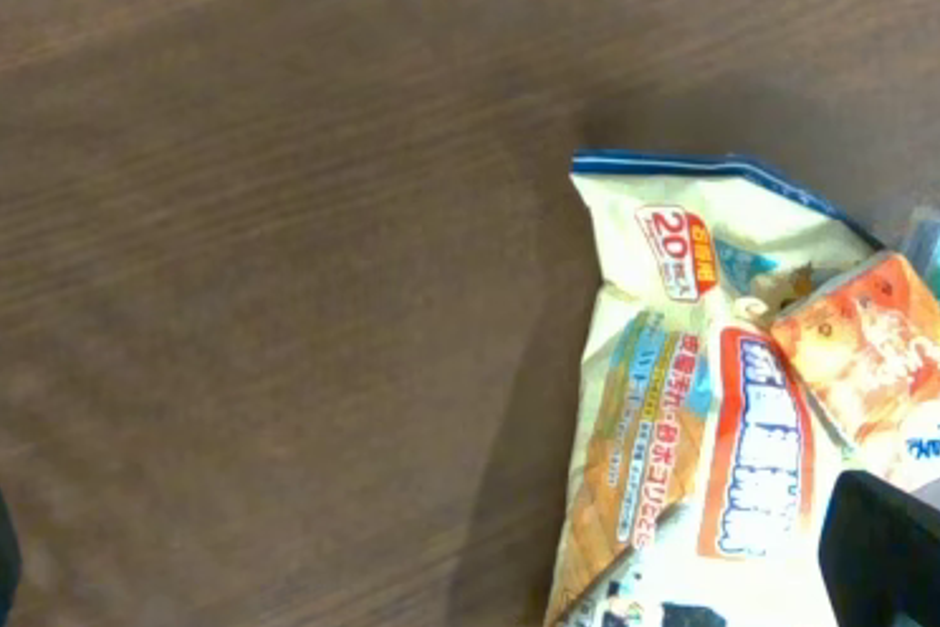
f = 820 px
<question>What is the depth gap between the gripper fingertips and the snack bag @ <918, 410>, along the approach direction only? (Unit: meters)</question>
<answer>0.158 meters or so.</answer>
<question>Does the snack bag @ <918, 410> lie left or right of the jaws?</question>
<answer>I'm going with right.</answer>
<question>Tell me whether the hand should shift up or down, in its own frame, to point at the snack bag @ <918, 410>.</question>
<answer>Move the gripper down.</answer>
